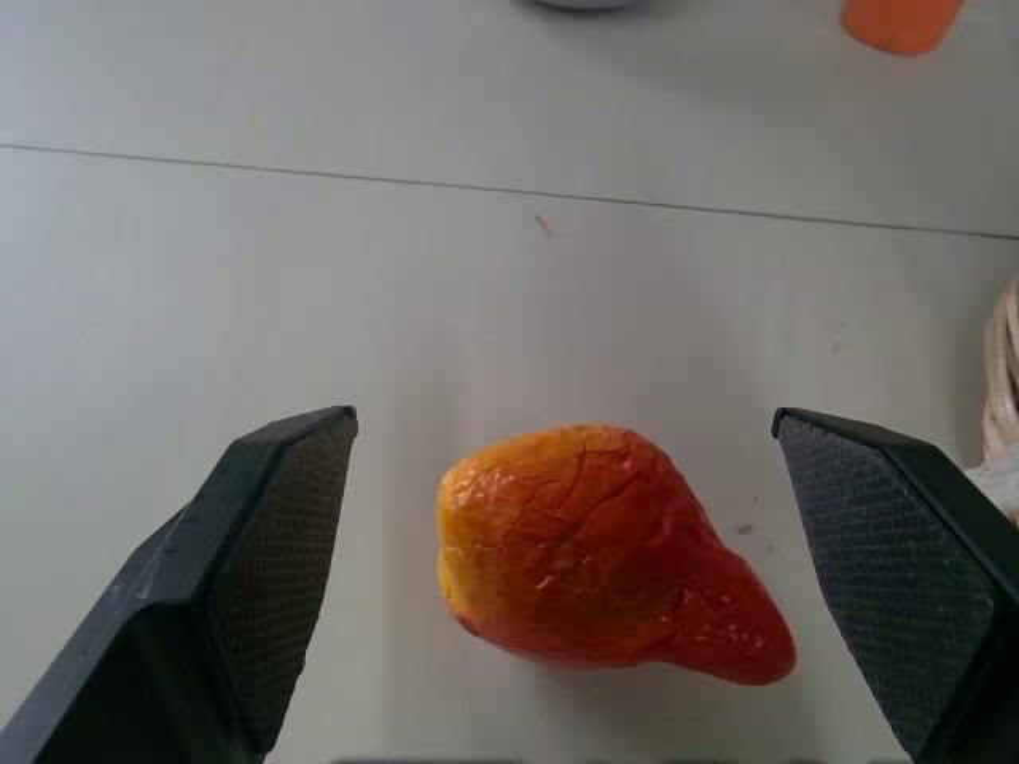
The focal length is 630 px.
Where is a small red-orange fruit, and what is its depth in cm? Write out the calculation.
Pixel: (607, 551)
Edges: (437, 532), (745, 561)
Apparent span = sqrt((745 - 437)**2 + (561 - 532)**2) = 309 px
Physical span ~ 6.0 cm
Depth = focal length * physical span / apparent span = 630 * 6.0 / 309 = 12.2 cm
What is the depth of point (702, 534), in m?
0.121
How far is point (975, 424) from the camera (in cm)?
18.5
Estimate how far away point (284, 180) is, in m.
0.224
